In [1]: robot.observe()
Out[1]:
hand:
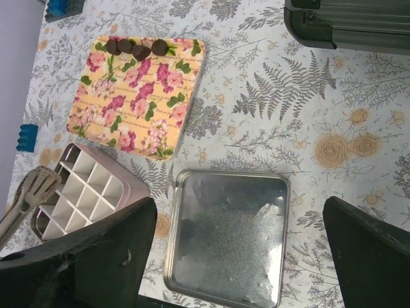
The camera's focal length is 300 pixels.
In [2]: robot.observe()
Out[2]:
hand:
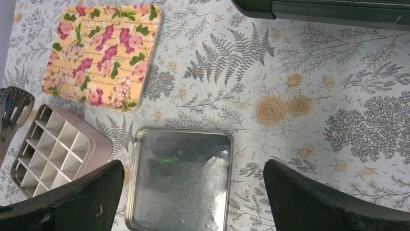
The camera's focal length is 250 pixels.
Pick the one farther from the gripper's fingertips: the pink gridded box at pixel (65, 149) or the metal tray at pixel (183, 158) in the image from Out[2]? pink gridded box
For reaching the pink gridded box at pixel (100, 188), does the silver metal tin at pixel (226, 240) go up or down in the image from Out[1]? up
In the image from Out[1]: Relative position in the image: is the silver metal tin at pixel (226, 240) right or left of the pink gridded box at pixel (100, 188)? right
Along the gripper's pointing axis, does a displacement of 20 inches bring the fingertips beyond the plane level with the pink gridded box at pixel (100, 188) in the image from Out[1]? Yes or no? Yes.
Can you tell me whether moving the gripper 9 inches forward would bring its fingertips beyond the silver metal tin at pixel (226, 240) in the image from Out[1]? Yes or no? Yes.
